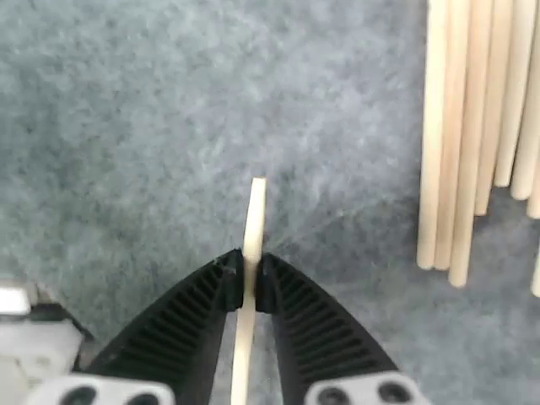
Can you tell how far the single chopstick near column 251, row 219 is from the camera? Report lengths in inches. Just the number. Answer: 5.1
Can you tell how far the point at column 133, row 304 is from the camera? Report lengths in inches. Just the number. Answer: 5.8
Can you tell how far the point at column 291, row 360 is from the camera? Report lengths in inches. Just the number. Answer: 3.4
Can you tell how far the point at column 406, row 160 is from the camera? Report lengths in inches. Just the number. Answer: 5.0
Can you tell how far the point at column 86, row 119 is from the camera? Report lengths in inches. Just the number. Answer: 4.9
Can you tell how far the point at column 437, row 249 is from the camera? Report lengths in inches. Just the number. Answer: 5.3
